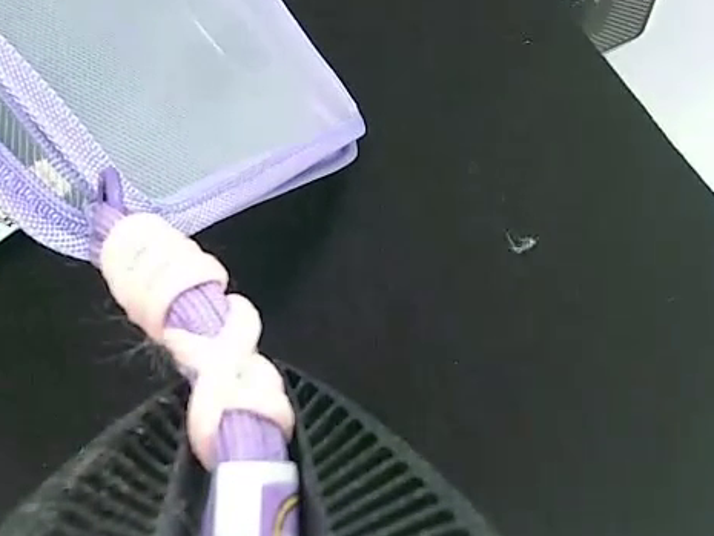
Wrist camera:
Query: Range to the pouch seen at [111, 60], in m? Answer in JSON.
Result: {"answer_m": 0.309}
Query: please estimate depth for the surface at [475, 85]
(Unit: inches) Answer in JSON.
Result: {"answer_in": 16.8}
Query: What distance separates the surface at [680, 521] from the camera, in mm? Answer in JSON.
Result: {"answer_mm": 453}
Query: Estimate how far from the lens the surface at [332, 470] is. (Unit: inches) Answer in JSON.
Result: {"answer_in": 4.0}
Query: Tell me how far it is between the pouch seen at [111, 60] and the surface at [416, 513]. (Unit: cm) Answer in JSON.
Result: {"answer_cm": 27.6}
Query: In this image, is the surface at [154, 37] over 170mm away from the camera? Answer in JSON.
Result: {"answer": true}
